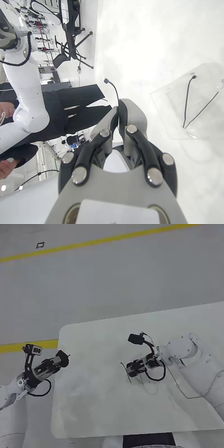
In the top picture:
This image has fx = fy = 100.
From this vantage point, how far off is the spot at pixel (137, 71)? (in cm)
24.0 cm
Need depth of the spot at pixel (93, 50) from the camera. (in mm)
1941 mm
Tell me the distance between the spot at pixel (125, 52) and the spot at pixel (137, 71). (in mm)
71 mm
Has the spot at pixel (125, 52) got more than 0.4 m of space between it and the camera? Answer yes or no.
No
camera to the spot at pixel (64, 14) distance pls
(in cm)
193.7 cm
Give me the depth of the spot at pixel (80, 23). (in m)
2.082 m
